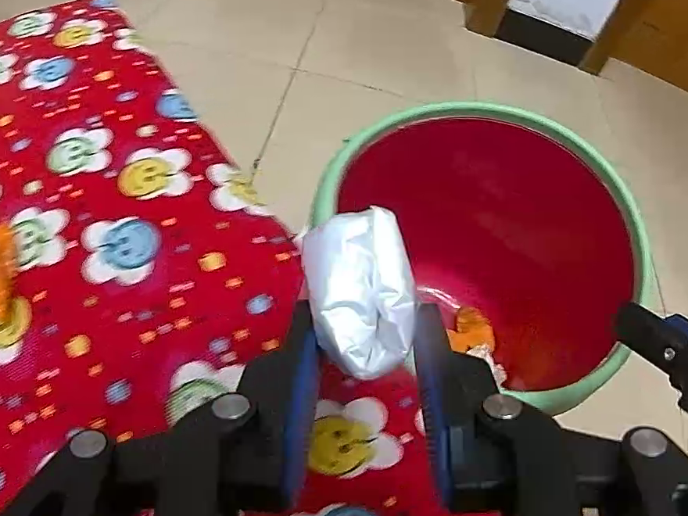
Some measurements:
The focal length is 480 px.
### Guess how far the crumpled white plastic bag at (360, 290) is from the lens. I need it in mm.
97 mm

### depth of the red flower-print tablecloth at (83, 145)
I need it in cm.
23.5 cm

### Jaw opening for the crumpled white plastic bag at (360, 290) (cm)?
2.2 cm

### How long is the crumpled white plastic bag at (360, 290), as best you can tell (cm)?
3.7 cm

